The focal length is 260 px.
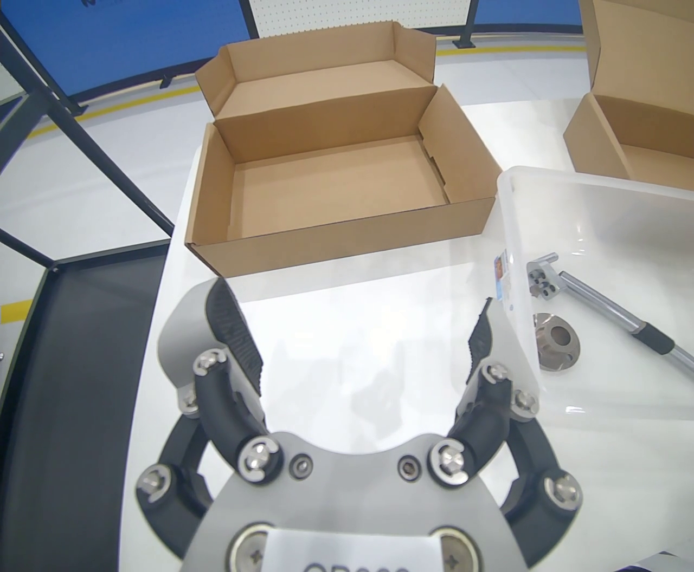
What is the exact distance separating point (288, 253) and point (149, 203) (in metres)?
0.380

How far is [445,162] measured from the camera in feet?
1.095

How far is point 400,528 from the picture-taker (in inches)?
1.96

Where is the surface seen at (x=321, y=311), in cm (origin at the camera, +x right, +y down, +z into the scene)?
(-2.1, 2.5, 27.3)

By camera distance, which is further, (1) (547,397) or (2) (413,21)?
(2) (413,21)

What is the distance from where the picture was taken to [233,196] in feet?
1.159

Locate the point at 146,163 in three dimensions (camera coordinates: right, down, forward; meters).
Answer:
(-0.922, -0.590, 1.177)

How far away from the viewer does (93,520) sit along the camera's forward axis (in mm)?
347

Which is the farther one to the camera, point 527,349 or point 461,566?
point 527,349

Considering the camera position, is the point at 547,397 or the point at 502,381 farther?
the point at 547,397

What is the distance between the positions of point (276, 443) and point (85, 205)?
157.1 centimetres

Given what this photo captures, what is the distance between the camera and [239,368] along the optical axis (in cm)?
9.0

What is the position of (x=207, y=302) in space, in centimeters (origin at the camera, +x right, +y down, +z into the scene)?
(-4.8, 0.5, 9.1)

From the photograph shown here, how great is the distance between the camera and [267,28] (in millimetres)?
1261

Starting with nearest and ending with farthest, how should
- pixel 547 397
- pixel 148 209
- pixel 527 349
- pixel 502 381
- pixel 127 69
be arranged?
pixel 502 381
pixel 527 349
pixel 547 397
pixel 148 209
pixel 127 69

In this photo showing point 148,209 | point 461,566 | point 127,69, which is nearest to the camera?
point 461,566

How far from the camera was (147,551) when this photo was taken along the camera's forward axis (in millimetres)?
194

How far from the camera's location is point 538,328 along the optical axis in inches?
9.45

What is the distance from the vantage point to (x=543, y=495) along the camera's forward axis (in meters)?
0.061

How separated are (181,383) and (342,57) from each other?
58.0cm

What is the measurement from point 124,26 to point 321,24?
984mm

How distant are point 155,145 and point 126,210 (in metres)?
0.422

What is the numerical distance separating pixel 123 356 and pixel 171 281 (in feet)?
0.979
